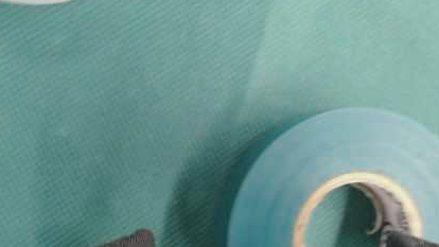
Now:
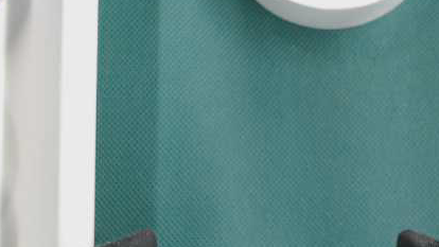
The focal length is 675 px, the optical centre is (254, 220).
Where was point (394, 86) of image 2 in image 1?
[56, 103]
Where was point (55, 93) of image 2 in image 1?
out of view
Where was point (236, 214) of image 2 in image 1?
out of view
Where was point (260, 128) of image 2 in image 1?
out of view
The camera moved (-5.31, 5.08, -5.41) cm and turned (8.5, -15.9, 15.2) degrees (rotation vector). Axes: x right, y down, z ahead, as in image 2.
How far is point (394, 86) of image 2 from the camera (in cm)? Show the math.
In image 1: (56, 103)
Lens distortion: small
Without the rotation = (56, 103) rotated by (-8.5, 15.9, -15.2) degrees = (239, 235)
Disparity in x = 239 - 394 = -155 px
Pixels from centre = 239 - 254 = -15 px
Depth = (focal length * move right - pixels from centre * move ahead) / disparity = (675 * (-5.31) - (-15) * (-5.41)) / (-155) = (-3584.25 - 81.15) / (-155) = -3665.4 / (-155) = 23.6 cm
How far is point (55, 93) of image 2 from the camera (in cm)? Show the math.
In image 1: out of view, so can't triangulate
Depth by eye ≈ 23.2 cm
